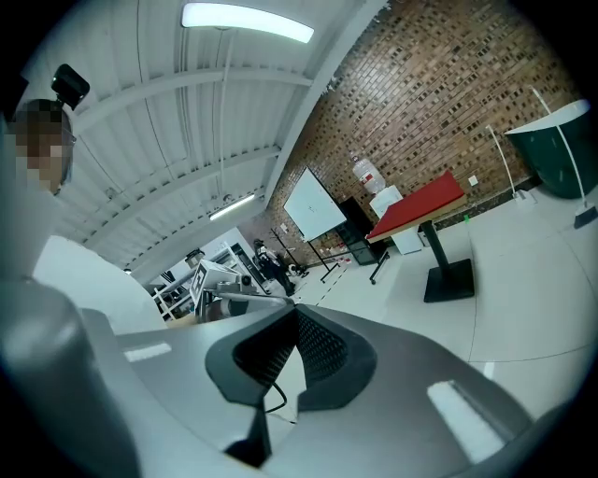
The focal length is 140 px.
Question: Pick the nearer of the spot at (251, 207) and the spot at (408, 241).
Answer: The spot at (408, 241)

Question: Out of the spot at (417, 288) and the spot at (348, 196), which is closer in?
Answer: The spot at (417, 288)

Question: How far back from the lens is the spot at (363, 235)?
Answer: Approximately 1.95m

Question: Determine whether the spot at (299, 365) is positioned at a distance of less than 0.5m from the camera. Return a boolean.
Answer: False

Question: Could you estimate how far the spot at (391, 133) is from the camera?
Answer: Approximately 1.27m

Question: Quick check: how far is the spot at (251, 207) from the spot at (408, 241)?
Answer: Approximately 3.98m

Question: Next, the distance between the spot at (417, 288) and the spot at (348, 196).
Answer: Approximately 1.68m

